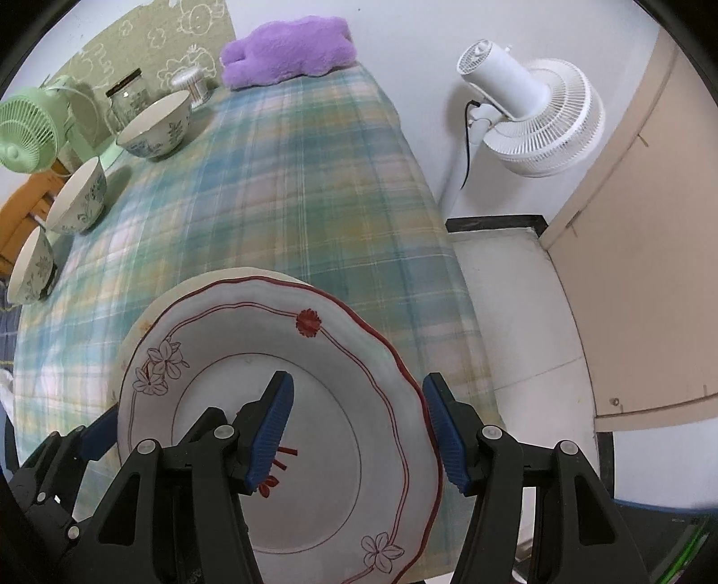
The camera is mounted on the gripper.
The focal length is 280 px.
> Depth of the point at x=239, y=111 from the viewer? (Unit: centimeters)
The point at x=239, y=111 sits 30.8 cm from the camera.
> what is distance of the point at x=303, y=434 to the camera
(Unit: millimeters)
The z-distance from the camera to the point at x=303, y=434 is 120 mm.
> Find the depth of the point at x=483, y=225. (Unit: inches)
The point at x=483, y=225 sits 40.7 in from the camera.
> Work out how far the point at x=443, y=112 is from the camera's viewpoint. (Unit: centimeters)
The point at x=443, y=112 sits 52.6 cm from the camera.
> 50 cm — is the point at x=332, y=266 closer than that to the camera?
Yes.
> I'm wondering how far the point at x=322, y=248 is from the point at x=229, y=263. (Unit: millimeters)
From the point at x=229, y=263 to the point at x=322, y=248 it is 79 mm.
